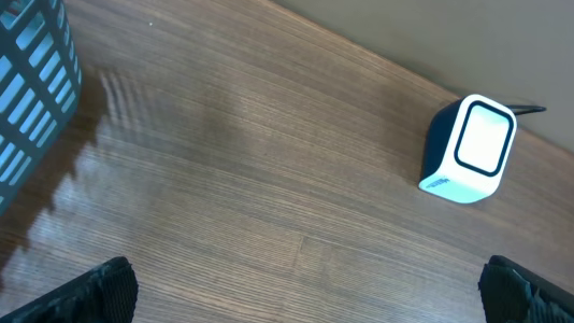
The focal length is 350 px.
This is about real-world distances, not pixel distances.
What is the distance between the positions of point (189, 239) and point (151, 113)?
0.14 metres

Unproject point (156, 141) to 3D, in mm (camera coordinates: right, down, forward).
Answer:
(-140, -22, 386)

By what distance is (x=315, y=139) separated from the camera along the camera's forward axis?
1.437 feet

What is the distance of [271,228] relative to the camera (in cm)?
39.5

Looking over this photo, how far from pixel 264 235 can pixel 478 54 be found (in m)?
0.36

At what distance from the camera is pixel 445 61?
47.4cm

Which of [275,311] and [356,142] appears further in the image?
[356,142]

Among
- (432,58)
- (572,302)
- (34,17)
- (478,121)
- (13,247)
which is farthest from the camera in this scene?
(432,58)

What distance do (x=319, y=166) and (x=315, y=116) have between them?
65 millimetres

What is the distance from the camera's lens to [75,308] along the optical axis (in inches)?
2.98

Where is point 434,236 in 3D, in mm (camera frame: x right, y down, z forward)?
(195, 98, 449)

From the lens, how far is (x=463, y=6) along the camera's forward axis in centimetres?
38.8

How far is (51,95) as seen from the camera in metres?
0.29

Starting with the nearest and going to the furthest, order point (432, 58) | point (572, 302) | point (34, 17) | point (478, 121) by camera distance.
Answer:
point (572, 302) < point (34, 17) < point (478, 121) < point (432, 58)

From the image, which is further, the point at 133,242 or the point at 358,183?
the point at 358,183

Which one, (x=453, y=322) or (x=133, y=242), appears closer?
(x=133, y=242)

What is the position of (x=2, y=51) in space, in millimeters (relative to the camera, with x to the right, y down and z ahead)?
(-163, -64, 209)

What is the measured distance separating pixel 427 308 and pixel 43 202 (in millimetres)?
433

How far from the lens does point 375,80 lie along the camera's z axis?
1.597 ft

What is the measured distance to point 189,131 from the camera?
1.307 feet

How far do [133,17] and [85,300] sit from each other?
413 millimetres

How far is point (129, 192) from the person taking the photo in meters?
0.37

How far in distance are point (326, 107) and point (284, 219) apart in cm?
15.6
